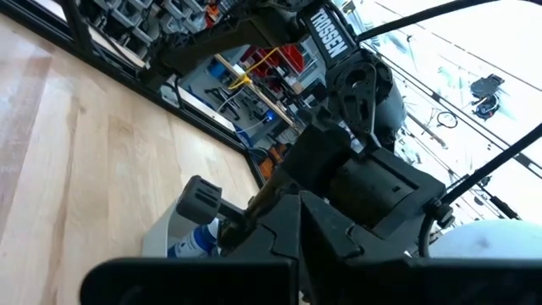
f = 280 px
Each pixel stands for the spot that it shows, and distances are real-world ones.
- Distance (pixel (173, 231), pixel (128, 232)): 59 millimetres
- estimated depth of pixel (260, 139): 3470 millimetres
- pixel (24, 69) depth estimate: 388 millimetres
